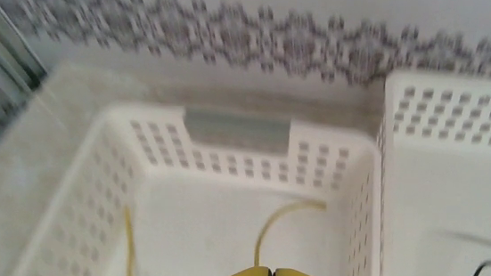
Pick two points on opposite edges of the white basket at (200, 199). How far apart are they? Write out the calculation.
Real span ≈ 22.3 cm
Opposite edges: (31, 245), (380, 179)
Apparent span = √((380 - 31)² + (245 - 179)²) = 355 px
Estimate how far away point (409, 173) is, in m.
0.318
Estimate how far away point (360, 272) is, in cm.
22.5
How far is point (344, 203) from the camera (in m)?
0.300
